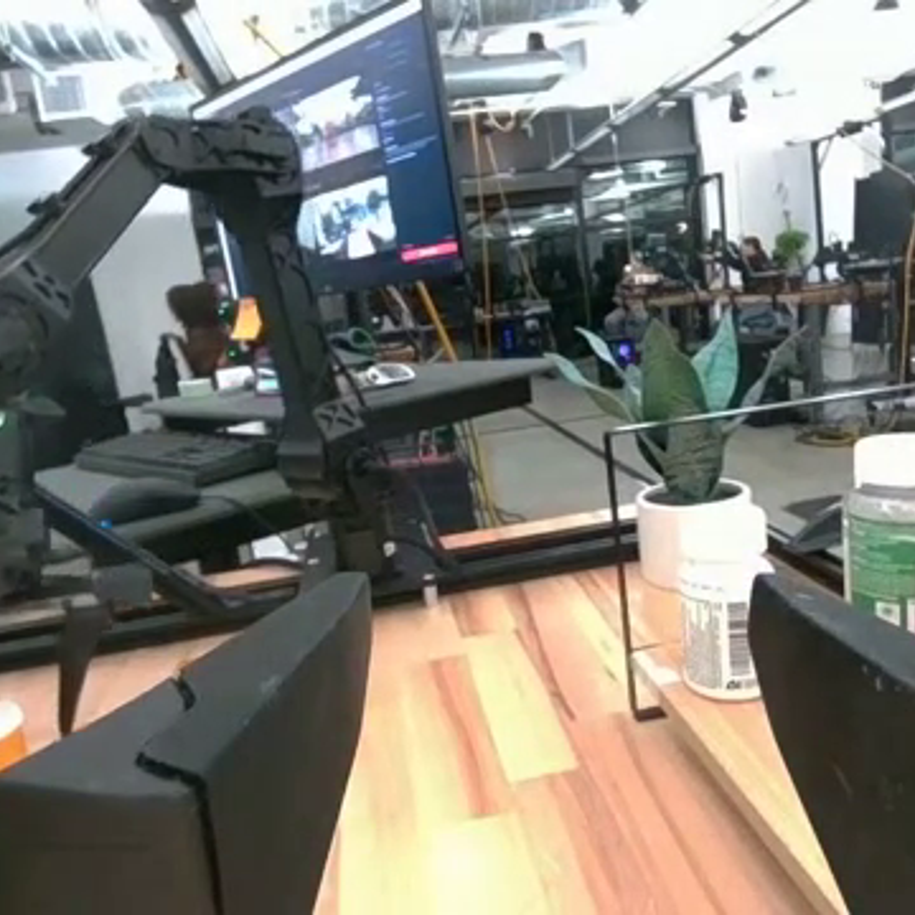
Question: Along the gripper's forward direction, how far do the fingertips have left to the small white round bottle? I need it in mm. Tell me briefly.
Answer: Around 264 mm forward.

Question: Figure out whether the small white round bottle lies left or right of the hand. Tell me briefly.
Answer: My answer: right.

